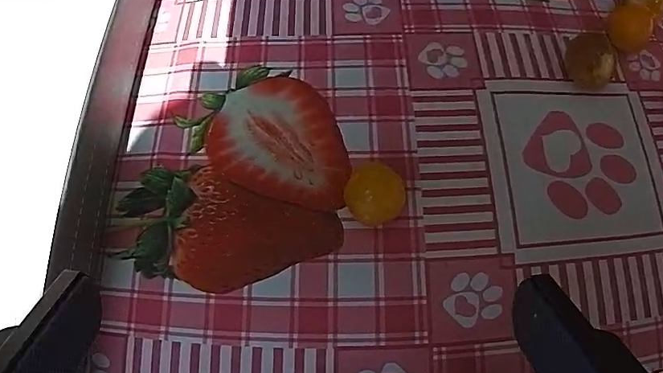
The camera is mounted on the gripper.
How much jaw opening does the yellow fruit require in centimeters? 2.0 centimeters
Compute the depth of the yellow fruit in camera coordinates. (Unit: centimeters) 15.0 centimeters
